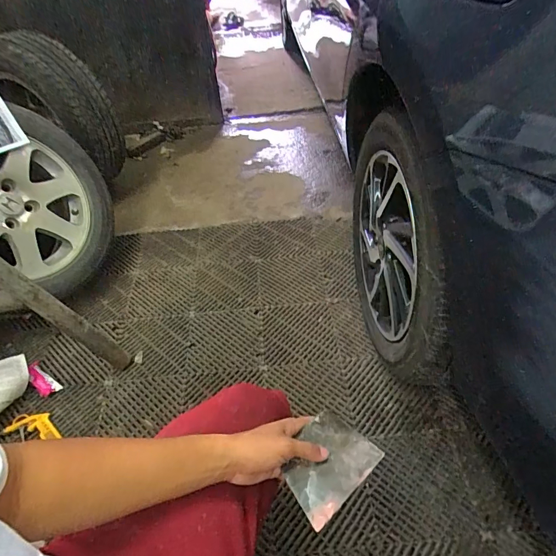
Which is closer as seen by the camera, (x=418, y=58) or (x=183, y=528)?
(x=183, y=528)

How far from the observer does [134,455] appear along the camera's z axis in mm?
440

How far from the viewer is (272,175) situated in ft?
5.451

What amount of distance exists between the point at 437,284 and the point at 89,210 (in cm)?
101.6

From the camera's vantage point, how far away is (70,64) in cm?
125.5

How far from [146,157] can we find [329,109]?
0.894 m

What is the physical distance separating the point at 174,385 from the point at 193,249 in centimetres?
51.1

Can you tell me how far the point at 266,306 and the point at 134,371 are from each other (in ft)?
1.303

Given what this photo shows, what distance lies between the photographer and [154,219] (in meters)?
1.473

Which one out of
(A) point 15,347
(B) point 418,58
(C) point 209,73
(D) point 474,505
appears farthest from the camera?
(C) point 209,73

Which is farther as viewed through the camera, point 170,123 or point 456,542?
point 170,123

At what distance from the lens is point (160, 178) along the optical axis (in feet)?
5.620

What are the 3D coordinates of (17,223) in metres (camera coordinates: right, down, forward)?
(-0.678, -0.142, 1.021)

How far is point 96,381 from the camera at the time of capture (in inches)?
40.22

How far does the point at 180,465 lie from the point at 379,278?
0.614 metres

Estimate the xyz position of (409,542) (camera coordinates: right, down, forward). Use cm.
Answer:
(25.1, 50.3, 74.6)

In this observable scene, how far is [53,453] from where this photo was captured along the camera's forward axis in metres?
0.412

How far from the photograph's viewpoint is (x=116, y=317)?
3.743ft

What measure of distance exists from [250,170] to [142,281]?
0.726m

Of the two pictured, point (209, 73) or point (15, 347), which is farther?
point (209, 73)

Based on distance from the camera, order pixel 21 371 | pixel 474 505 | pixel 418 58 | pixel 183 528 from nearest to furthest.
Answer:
pixel 183 528 < pixel 418 58 < pixel 474 505 < pixel 21 371

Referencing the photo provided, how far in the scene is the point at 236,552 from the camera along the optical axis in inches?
18.72

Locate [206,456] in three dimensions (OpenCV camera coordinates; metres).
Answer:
(-0.087, 0.218, 0.479)
